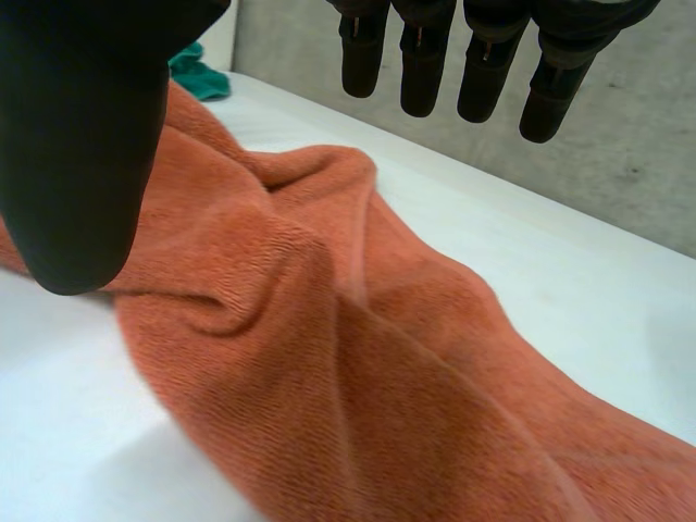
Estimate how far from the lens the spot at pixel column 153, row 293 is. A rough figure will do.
0.26 m
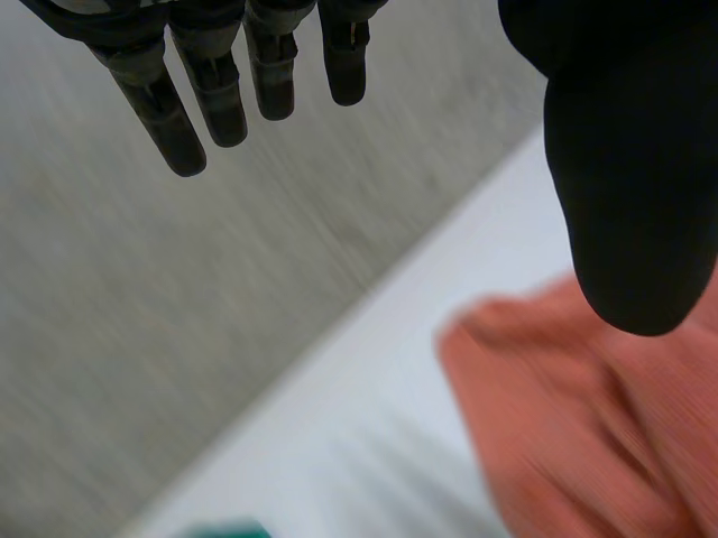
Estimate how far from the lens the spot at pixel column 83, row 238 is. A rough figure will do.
0.54 m
